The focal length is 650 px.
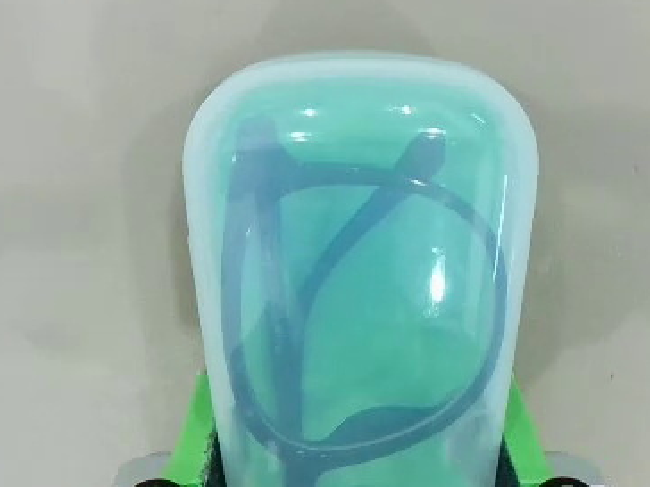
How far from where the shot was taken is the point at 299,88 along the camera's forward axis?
0.339ft

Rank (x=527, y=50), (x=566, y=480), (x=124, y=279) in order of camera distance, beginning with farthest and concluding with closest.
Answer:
1. (x=124, y=279)
2. (x=527, y=50)
3. (x=566, y=480)

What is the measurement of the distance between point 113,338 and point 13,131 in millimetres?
56

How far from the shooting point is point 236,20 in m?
0.13

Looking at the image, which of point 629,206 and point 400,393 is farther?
point 629,206

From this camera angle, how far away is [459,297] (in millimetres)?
109

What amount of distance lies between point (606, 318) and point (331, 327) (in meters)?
0.08

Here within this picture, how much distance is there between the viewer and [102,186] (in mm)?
140

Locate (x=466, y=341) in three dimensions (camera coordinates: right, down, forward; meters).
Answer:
(0.025, 0.017, 0.110)

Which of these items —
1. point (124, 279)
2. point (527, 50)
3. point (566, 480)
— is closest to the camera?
point (566, 480)

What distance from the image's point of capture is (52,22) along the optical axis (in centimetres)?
12.6

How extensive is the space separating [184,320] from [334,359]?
0.05 meters

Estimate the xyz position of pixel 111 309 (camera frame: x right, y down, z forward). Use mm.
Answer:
(-52, 16, 152)

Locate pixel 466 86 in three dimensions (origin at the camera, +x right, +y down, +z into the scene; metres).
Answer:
(0.023, -0.026, 0.103)

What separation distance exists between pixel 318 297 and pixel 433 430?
3.3 cm

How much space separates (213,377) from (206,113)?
4.7cm

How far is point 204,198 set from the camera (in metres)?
0.11

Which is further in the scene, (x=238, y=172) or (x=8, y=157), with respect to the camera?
(x=8, y=157)

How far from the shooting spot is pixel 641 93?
127 mm

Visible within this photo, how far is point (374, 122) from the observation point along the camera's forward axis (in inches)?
4.06

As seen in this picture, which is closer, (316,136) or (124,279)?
(316,136)

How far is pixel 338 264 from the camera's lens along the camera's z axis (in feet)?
0.36
